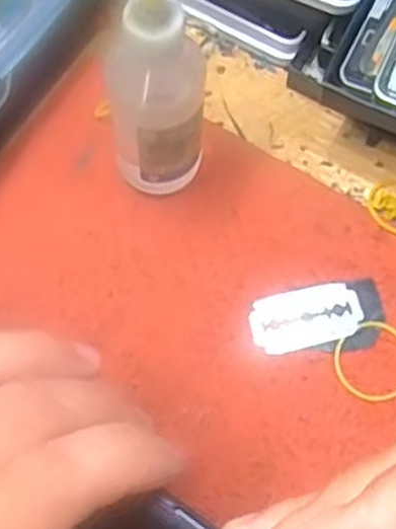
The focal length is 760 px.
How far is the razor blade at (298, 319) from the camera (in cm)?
28.5
